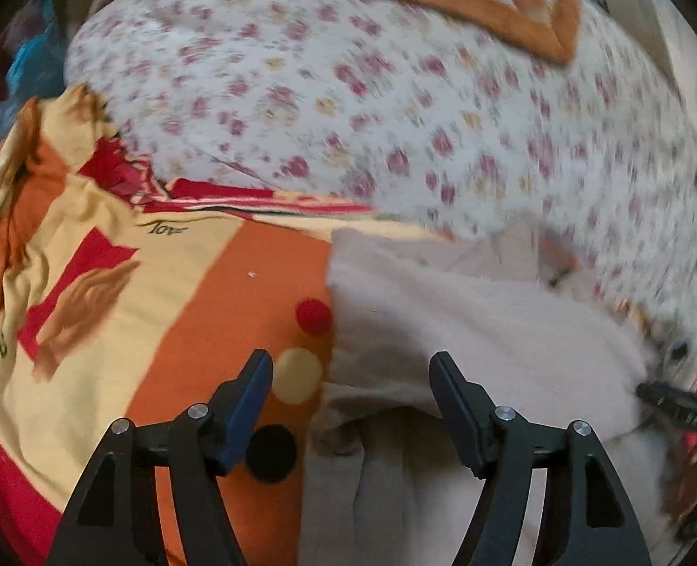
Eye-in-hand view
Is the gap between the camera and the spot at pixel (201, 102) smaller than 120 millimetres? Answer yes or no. No.
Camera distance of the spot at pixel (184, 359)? 152 millimetres.
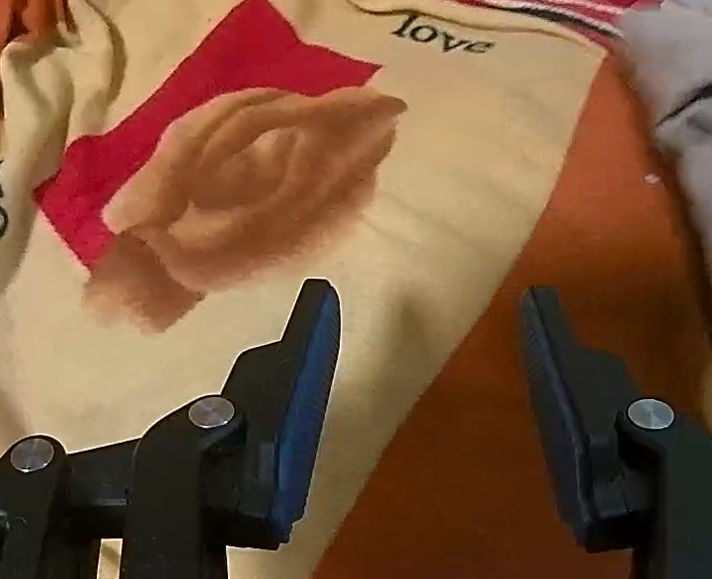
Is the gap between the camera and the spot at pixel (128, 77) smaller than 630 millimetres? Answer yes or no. Yes.
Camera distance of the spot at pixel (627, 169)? 220 millimetres.
